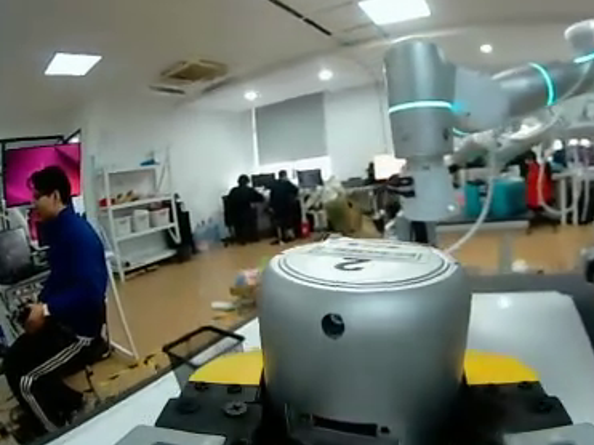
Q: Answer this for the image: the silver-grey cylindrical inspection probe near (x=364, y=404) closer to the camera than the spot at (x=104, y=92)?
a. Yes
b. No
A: a.
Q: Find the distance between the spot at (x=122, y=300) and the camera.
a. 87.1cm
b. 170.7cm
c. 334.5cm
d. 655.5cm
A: c.
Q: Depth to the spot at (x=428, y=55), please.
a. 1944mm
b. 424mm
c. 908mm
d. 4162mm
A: b.
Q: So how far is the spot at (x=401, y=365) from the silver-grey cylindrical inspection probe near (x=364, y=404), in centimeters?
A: 1.2cm.
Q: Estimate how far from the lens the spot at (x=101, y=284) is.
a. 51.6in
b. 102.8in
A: a.
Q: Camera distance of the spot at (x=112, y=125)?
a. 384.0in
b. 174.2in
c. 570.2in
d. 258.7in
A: b.
